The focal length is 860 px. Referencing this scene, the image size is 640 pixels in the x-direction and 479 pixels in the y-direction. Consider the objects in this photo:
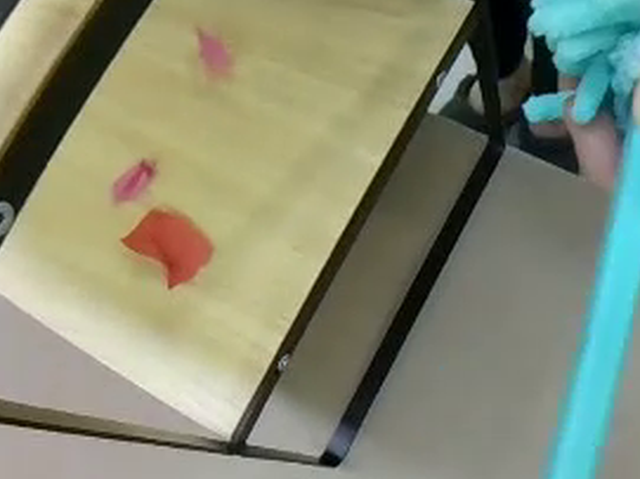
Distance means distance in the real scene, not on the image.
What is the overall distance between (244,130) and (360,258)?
162 mm

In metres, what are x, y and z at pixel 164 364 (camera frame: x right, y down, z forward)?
(-0.062, 0.048, 0.332)

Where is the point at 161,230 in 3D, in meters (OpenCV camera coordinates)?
(-0.065, -0.004, 0.348)

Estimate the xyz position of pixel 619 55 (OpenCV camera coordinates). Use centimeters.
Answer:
(6.3, -4.0, 17.4)

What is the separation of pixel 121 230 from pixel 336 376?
17.0 centimetres

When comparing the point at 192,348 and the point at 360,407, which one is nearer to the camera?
the point at 192,348

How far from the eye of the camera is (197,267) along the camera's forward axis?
1.106 ft

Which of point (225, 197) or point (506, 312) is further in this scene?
point (506, 312)

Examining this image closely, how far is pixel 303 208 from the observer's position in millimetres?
327

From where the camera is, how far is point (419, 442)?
1.471ft

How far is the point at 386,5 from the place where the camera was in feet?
1.112

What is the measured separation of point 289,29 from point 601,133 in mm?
195

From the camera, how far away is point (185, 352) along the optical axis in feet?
1.079

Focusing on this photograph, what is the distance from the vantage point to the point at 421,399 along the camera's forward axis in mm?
454

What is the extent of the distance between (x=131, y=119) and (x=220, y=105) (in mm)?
44

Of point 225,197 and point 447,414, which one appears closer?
point 225,197

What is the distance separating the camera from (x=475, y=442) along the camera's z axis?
438mm

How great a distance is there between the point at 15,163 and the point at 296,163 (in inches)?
6.96

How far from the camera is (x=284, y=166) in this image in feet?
1.101

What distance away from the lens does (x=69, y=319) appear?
353mm

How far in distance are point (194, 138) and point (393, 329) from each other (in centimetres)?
17.5
